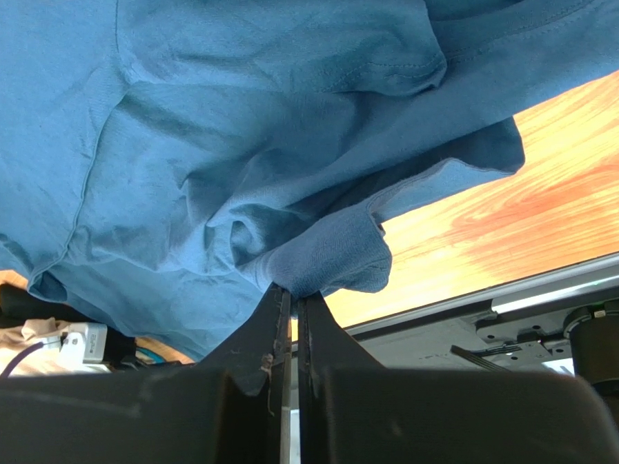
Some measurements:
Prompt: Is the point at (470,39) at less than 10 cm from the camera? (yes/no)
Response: no

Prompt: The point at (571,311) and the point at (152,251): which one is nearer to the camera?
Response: the point at (571,311)

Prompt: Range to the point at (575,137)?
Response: about 25 cm

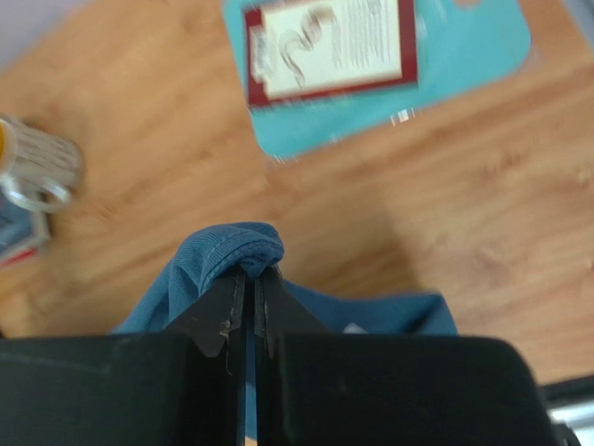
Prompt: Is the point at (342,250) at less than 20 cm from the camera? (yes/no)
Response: no

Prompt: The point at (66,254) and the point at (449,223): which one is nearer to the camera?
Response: the point at (449,223)

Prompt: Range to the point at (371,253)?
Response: about 45 cm

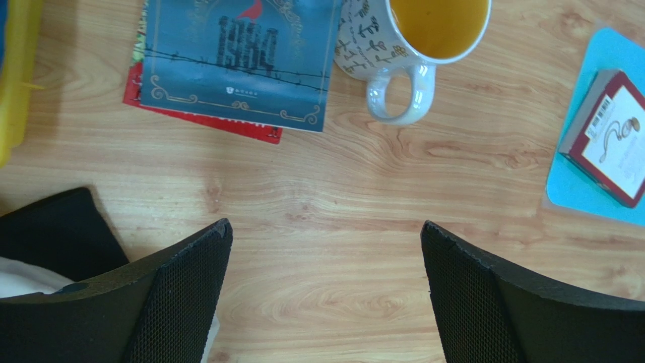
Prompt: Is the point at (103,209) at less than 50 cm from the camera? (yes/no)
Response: yes

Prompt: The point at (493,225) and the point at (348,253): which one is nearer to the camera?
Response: the point at (348,253)

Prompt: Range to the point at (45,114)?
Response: about 25 cm

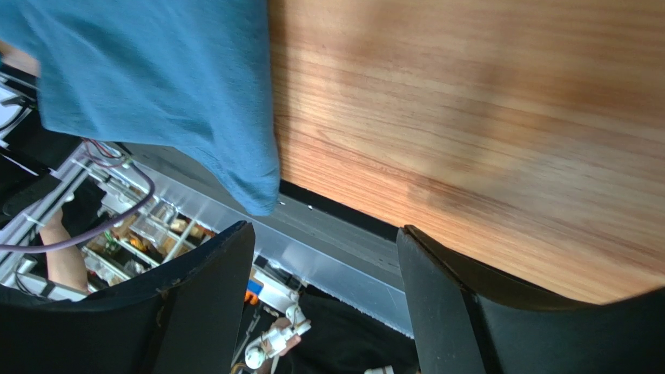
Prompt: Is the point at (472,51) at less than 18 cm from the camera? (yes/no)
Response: yes

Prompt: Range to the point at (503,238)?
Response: about 15 cm

